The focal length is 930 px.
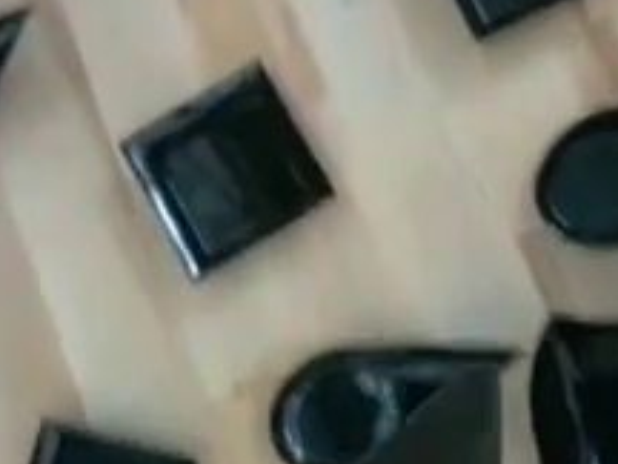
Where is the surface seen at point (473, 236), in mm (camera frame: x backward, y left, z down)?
(-348, -61, 2)

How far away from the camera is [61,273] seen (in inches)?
15.50

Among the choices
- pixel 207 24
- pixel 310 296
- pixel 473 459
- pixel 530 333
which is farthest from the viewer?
pixel 207 24

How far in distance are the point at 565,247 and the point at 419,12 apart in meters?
0.108

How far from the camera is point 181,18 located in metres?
0.394

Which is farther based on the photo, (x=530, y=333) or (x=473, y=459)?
(x=530, y=333)

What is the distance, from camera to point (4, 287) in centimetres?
40.0

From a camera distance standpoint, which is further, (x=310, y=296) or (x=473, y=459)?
(x=310, y=296)

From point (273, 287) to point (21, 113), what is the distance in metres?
0.126

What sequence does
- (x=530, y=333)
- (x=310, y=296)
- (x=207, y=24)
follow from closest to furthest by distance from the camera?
(x=530, y=333), (x=310, y=296), (x=207, y=24)

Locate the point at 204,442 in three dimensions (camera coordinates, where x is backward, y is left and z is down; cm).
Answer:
(-36.8, 3.7, 7.9)

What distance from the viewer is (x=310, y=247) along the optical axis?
36.6 centimetres

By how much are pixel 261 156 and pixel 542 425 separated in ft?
0.482

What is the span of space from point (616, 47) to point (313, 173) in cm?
12.4

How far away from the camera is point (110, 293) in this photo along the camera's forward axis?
38.7 cm

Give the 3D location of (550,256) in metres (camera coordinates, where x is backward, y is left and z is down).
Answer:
(-0.339, -0.089, 0.009)

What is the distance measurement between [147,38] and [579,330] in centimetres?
20.9

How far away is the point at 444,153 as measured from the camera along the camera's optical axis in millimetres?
356

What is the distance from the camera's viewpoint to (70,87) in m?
0.403

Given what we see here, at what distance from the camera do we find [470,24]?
13.82 inches

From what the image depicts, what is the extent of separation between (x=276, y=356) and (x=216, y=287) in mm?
36

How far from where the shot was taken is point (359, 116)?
36.7 cm

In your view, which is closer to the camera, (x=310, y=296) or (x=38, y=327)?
(x=310, y=296)
